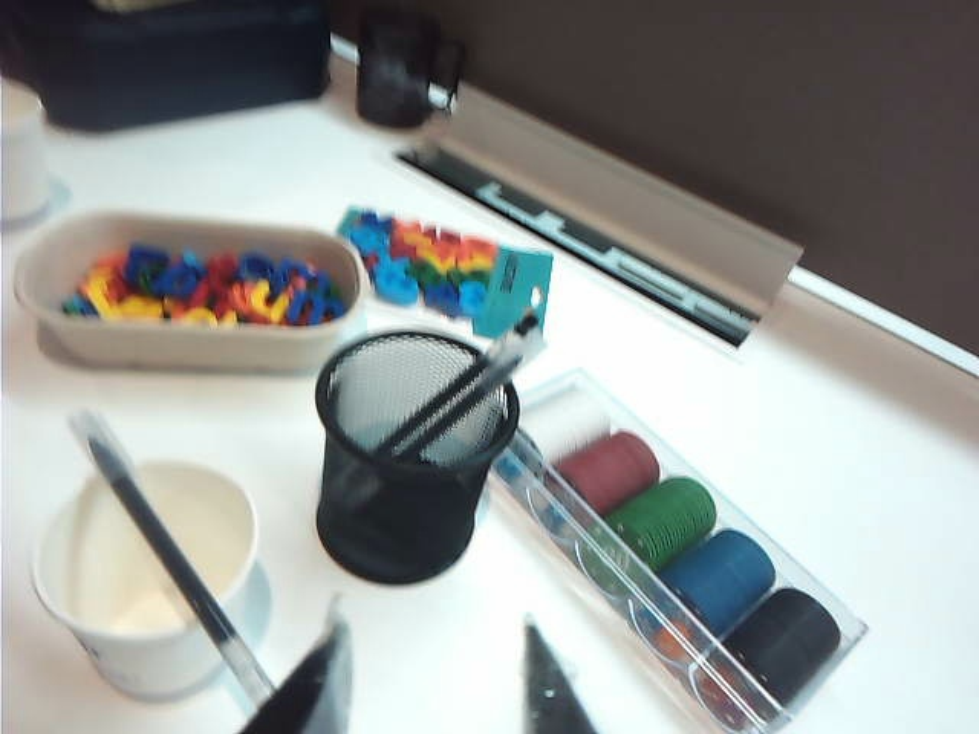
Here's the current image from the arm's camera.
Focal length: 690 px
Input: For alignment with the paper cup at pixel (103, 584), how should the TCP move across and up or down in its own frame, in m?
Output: left by 0.153 / down by 0.142
